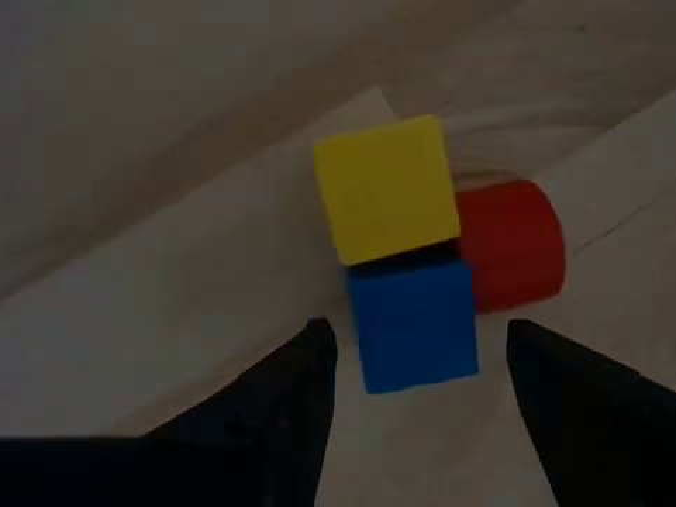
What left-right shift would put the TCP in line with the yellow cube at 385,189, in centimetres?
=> 1.0 centimetres to the left.
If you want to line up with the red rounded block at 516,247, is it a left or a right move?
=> Right.
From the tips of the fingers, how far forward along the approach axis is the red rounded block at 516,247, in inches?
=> About 0.8 inches.
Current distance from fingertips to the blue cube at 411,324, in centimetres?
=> About 0.5 centimetres.
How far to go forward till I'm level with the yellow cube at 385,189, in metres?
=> About 0.007 metres.
